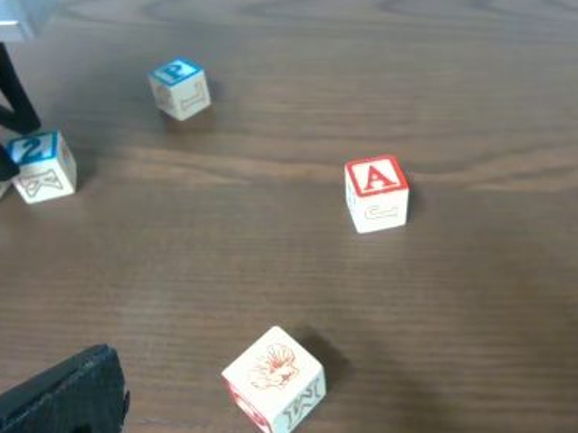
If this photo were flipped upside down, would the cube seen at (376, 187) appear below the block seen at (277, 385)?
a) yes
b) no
a)

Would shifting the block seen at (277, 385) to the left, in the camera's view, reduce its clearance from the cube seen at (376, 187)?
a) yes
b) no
b)

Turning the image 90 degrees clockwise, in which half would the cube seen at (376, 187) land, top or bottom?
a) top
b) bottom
b)

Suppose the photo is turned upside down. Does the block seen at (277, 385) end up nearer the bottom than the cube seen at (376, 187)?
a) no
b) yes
a)

